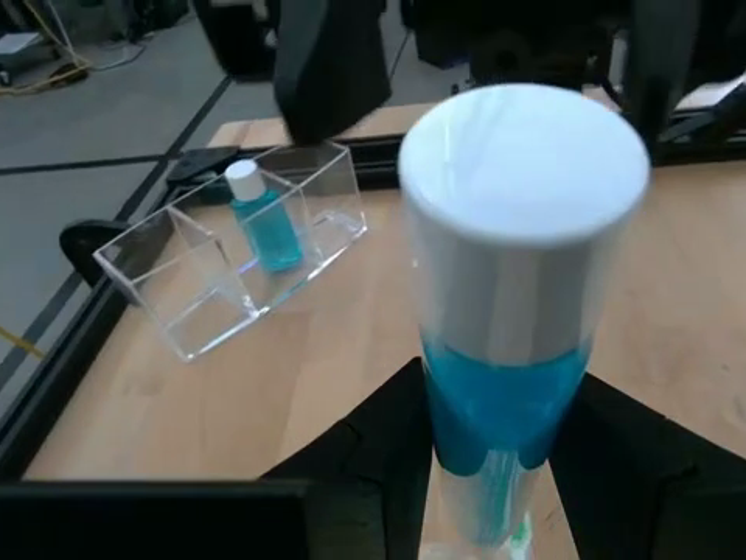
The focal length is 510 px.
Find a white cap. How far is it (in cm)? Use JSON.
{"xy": [243, 178], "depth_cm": 34.0}
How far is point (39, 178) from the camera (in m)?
2.331
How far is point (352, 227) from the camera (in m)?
0.419
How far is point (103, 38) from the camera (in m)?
3.700
